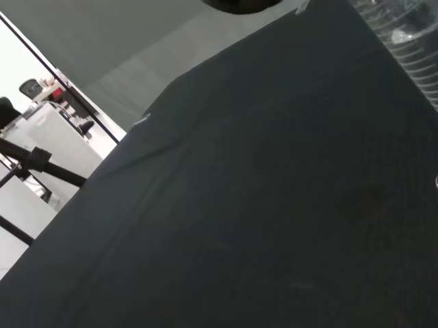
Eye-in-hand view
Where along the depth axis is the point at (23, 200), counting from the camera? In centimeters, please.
241.5 centimeters

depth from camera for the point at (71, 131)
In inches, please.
92.3 inches

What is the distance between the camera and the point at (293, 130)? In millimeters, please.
378 millimeters

